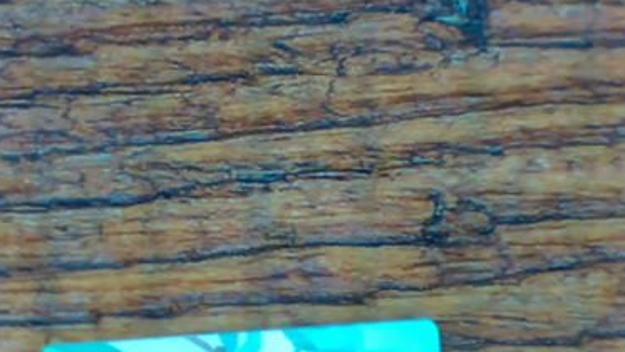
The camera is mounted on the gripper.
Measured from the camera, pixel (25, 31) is 28.0 cm away.
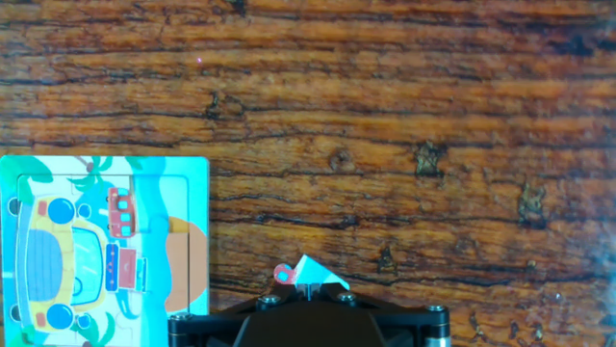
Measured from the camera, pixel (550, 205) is 30.0 cm away.
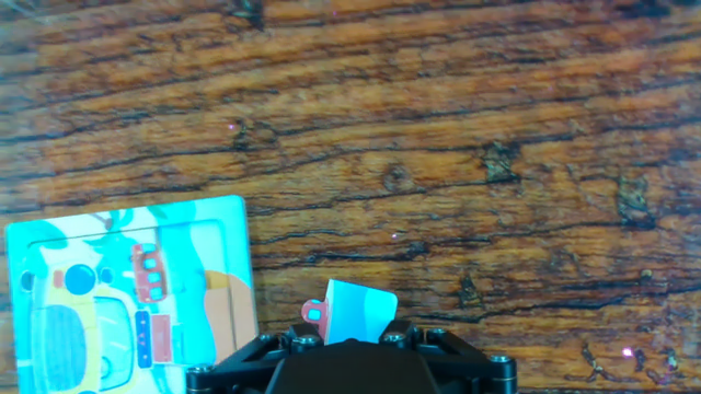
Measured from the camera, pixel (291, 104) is 30.0 cm away.
